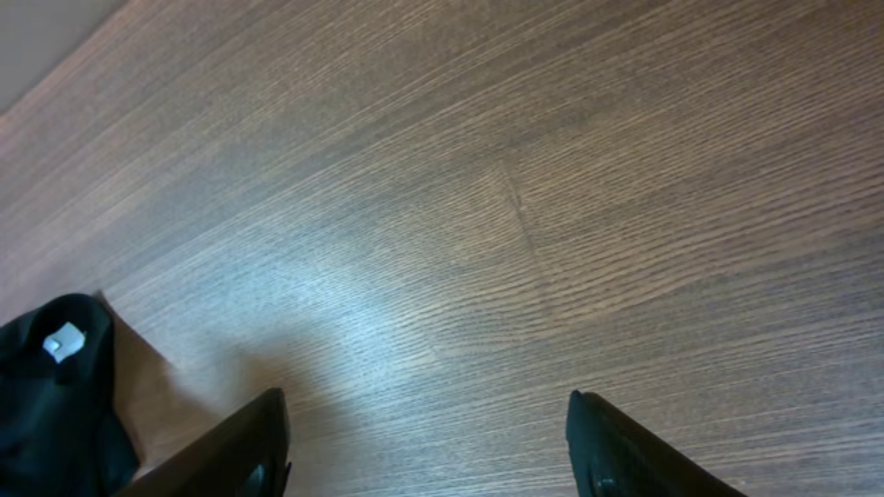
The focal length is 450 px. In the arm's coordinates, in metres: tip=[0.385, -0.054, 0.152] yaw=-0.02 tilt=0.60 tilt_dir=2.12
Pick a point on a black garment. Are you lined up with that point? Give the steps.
Black garment: at (65, 446)
Where the gripper would land, going straight down: (541, 327)
Offset right in the image ≈ -0.397 m
Offset up in the image ≈ -0.118 m
Image right, in the arm's axes = (cos(yaw), sin(yaw)) = (cos(-0.02), sin(-0.02)) = (1.000, -0.020)
Image up, in the arm's axes = (-sin(yaw), cos(yaw)) = (0.020, 1.000)
Move = offset right × image right + offset up × image up = -0.397 × (1.000, -0.020) + (-0.118) × (0.020, 1.000) = (-0.399, -0.110) m
Target = tip + move = (0.385, -0.054) + (-0.399, -0.110) = (-0.014, -0.164) m
Length of the move = √((-0.399)² + (-0.110)²) = 0.414 m
Lined up (within 0.02 m)? 0.414 ≥ 0.02, so no
